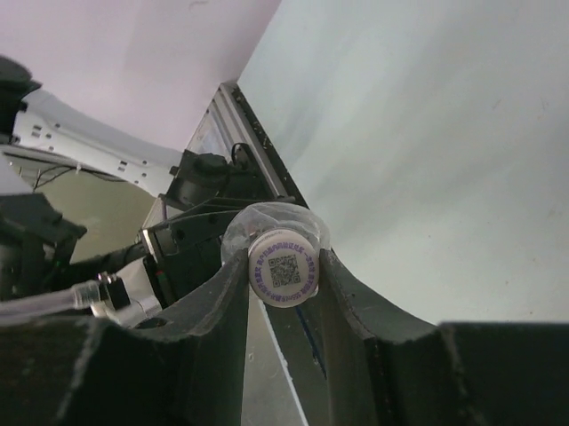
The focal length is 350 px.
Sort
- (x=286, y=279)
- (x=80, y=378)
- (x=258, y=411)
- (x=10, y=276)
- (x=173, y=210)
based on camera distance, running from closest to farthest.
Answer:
(x=80, y=378)
(x=258, y=411)
(x=286, y=279)
(x=10, y=276)
(x=173, y=210)

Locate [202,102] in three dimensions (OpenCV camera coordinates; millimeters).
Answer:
(-197, -258, 793)

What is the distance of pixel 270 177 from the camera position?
570 mm

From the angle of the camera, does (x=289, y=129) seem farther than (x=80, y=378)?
Yes

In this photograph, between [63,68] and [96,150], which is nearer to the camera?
[96,150]

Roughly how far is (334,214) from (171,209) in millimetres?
245

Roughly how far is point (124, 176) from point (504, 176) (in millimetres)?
451

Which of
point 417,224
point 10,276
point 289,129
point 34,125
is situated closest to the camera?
point 10,276

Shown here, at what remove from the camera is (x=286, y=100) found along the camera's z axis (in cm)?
57.6

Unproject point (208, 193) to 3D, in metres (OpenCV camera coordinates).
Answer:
(-0.117, -0.031, 0.508)

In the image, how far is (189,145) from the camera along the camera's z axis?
2.798ft

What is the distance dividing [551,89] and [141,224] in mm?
1047

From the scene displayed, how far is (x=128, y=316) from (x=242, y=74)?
624 millimetres

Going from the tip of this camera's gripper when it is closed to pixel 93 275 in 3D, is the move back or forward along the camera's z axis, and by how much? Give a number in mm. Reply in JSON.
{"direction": "forward", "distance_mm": 135}

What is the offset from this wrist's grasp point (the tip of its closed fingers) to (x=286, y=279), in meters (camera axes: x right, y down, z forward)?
(0.001, 0.002, -0.045)

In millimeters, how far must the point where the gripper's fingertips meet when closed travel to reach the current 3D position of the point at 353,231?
291

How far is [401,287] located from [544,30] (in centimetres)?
26.9

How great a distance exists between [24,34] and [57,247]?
20.82 inches

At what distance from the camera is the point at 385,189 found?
402mm

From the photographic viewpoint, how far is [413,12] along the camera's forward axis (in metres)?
0.409

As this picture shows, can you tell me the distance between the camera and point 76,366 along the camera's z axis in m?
0.032

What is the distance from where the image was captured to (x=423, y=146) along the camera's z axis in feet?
1.222

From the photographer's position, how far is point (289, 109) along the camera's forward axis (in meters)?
0.568

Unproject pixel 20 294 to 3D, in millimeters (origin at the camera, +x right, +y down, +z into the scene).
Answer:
(-198, 59, 255)

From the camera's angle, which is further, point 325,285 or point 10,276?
point 10,276

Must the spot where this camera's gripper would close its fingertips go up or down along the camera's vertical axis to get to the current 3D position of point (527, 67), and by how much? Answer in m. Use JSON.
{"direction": "up", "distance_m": 0.148}

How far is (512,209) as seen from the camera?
0.979ft
